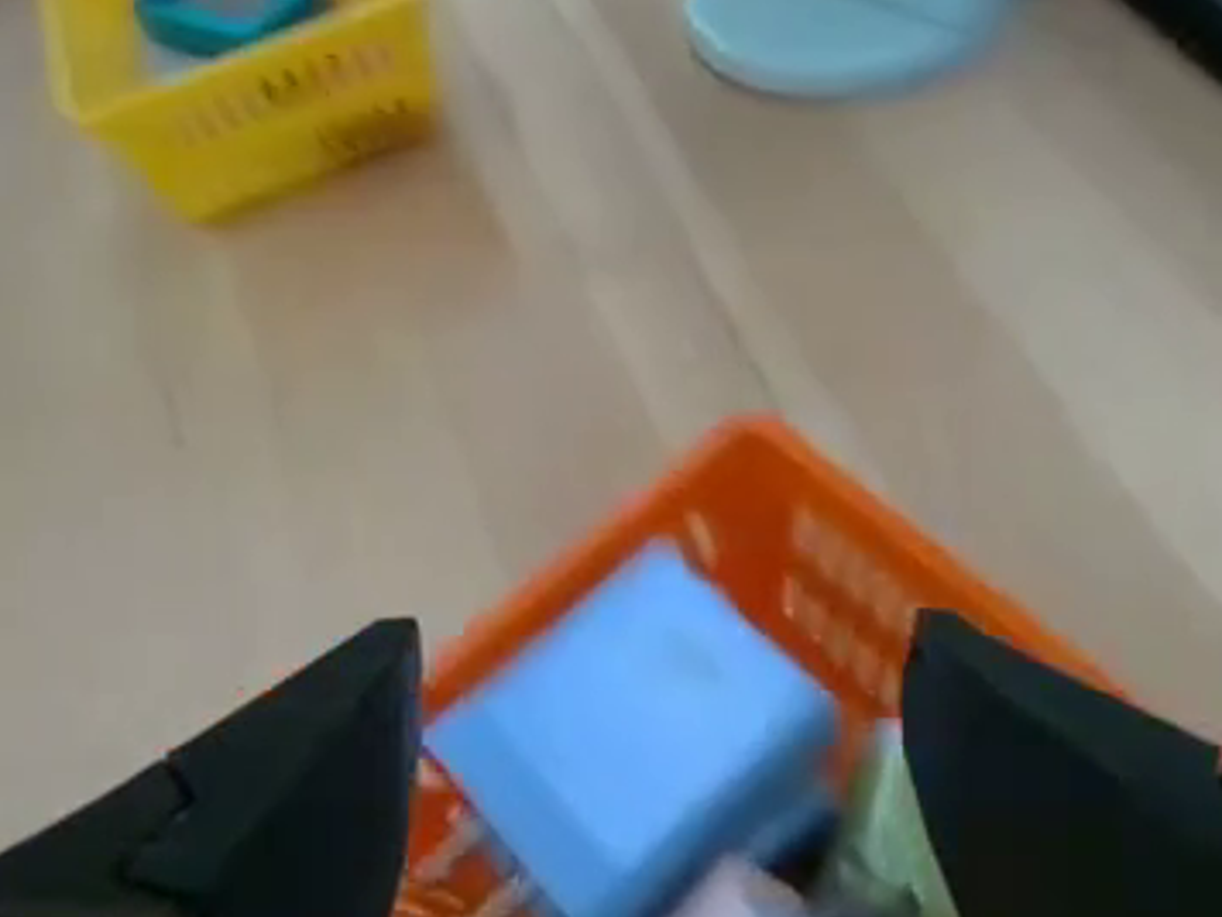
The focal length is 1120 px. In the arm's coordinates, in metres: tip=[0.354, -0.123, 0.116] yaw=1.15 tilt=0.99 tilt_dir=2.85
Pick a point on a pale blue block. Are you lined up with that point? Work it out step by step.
Pale blue block: pixel (629, 729)
Going straight down, the gripper lands at: (731, 880)
Error right in the picture ≈ -0.014 m
Error up in the picture ≈ 0.023 m
Picture right, in the arm's axes = (cos(yaw), sin(yaw)) = (cos(1.15), sin(1.15)) = (0.408, 0.913)
Picture up, in the arm's axes = (-sin(yaw), cos(yaw)) = (-0.913, 0.408)
Move = error right × picture right + error up × picture up = -0.014 × (0.408, 0.913) + 0.023 × (-0.913, 0.408) = (-0.027, -0.003) m
Target = tip + move = (0.354, -0.123) + (-0.027, -0.003) = (0.327, -0.126) m
Distance to move = √((-0.027)² + (-0.003)²) = 0.027 m
Lined up (within 0.02 m)? 0.027 ≥ 0.02, so no
